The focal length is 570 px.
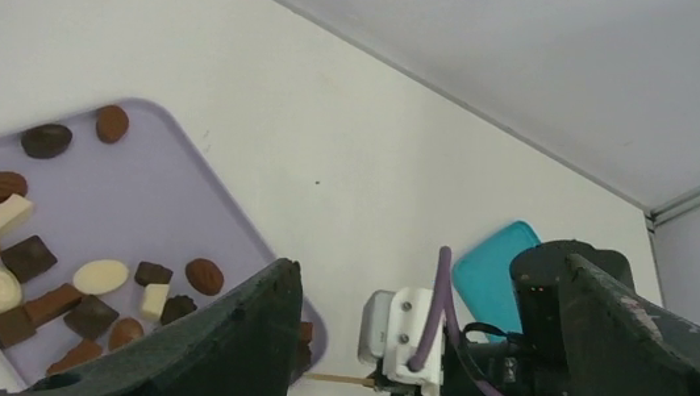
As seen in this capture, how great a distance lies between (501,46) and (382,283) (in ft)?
1.275

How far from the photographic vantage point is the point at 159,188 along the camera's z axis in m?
0.549

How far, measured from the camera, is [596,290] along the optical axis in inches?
4.27

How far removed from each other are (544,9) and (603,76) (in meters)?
0.157

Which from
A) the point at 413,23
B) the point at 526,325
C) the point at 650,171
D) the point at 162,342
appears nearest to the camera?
the point at 162,342

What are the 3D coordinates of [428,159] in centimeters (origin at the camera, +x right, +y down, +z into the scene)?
(10.7, -5.1, 75.7)

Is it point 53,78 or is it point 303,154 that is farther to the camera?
point 303,154

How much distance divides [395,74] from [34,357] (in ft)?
1.791

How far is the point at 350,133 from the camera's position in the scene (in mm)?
706

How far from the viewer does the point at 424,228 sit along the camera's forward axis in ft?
2.287

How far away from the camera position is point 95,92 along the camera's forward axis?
565 mm

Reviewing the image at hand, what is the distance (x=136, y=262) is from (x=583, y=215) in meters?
0.681

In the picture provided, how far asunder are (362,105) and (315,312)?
294 mm

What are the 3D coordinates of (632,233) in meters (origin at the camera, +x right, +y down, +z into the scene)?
(0.502, 0.063, 0.949)

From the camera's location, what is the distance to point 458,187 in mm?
765

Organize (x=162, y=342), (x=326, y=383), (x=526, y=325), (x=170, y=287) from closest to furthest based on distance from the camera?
(x=162, y=342) → (x=526, y=325) → (x=170, y=287) → (x=326, y=383)

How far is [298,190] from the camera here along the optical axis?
62.7cm

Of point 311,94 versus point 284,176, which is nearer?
point 284,176

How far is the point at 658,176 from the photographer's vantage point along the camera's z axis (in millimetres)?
961

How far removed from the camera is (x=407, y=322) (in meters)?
0.324

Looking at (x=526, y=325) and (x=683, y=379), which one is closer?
(x=683, y=379)

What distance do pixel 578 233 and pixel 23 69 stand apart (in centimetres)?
74.0

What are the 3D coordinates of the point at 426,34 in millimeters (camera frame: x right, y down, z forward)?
(109, -227, 785)
